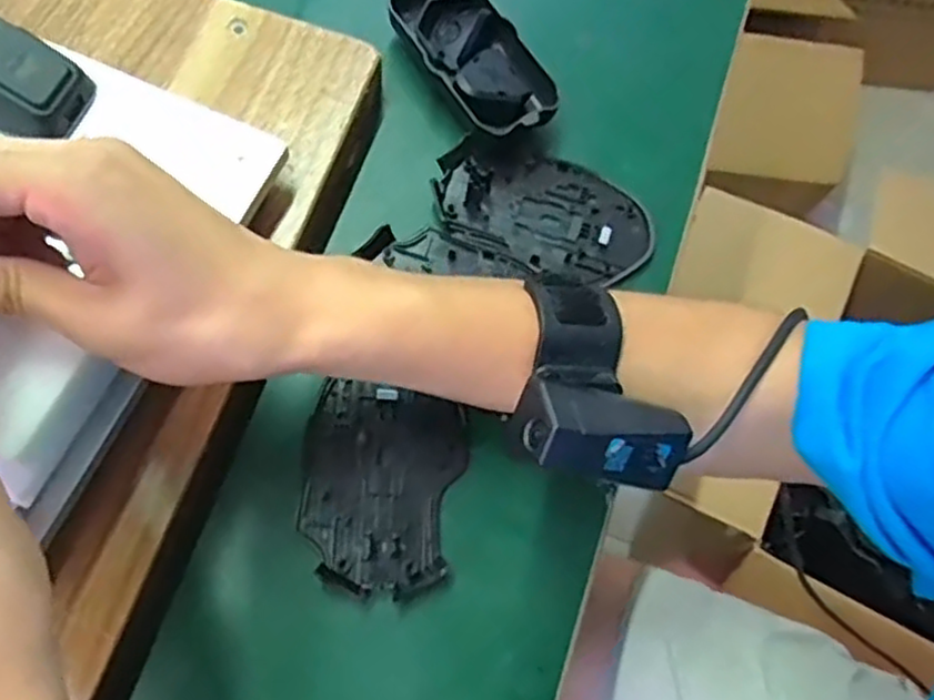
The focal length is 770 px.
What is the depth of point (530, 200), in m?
0.40
